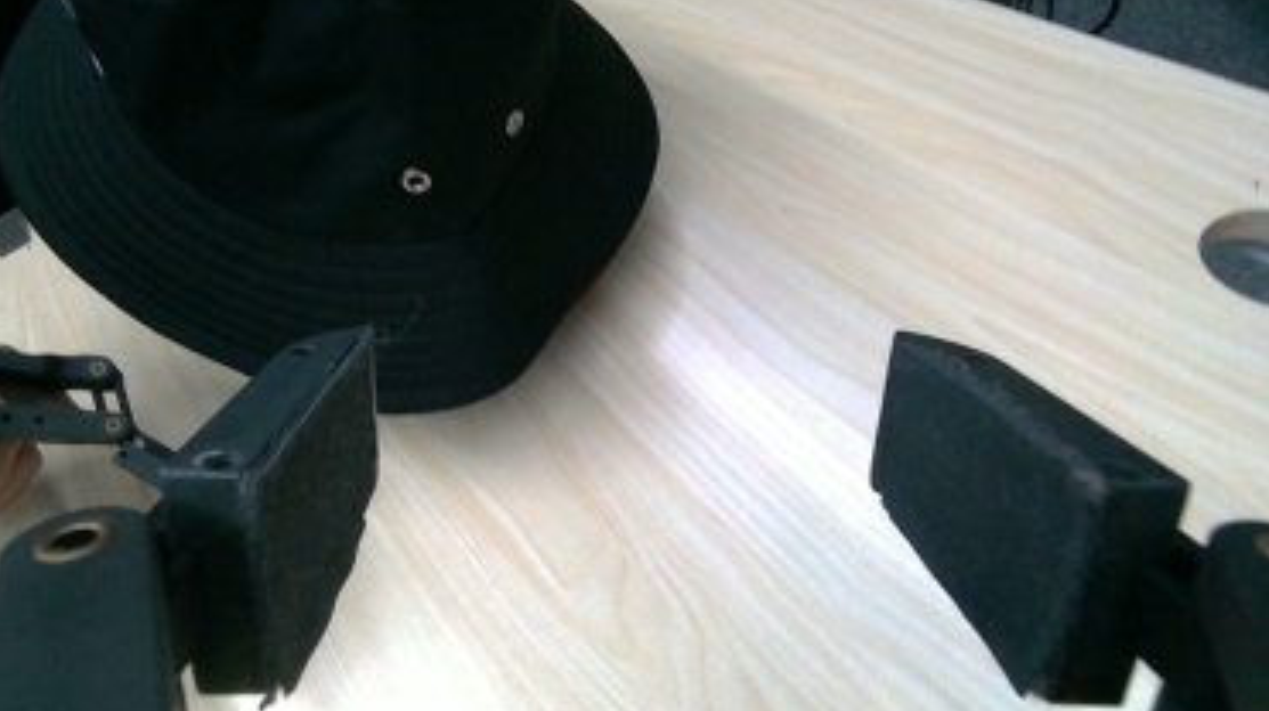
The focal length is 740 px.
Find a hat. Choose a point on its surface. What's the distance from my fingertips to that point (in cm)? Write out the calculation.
Where the fingertips would meet: pixel (611, 374), depth ≈ 11.2 cm
Hat: pixel (330, 135), depth ≈ 22.1 cm
Ahead = object depth - fingertip depth = 22.1 - 11.2 = 10.9 cm
Right of the fingertips ≈ -7.5 cm
Down from the fingertips ≈ -6.4 cm
Straight-line distance = sqrt(ahead^2 + right^2 + down^2) = sqrt(10.9^2 + (-7.5)^2 + (-6.4)^2) = 14.7 cm
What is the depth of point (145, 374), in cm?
39.7
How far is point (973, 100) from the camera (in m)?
0.35
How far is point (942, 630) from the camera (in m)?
0.24
